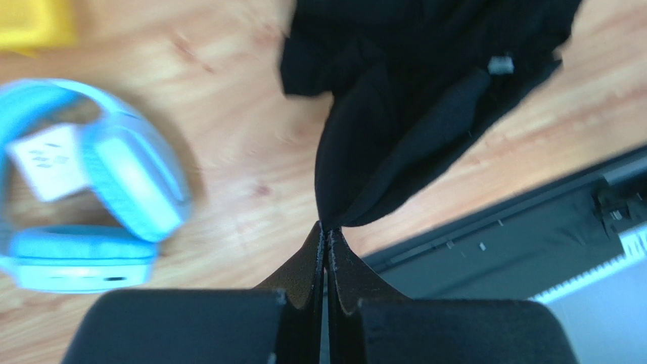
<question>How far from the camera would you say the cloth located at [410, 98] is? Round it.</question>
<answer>14 inches</answer>
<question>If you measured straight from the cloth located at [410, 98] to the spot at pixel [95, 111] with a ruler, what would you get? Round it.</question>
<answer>13 inches</answer>
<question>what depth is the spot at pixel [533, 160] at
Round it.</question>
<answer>16 inches</answer>
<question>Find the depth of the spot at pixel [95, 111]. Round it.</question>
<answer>13 inches</answer>
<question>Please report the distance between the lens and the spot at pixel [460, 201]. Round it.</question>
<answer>16 inches</answer>
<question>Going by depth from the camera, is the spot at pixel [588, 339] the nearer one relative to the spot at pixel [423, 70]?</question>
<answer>No</answer>
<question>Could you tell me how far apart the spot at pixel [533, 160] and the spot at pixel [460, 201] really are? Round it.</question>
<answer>4 inches</answer>
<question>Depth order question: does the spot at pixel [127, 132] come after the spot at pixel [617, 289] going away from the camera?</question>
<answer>No</answer>
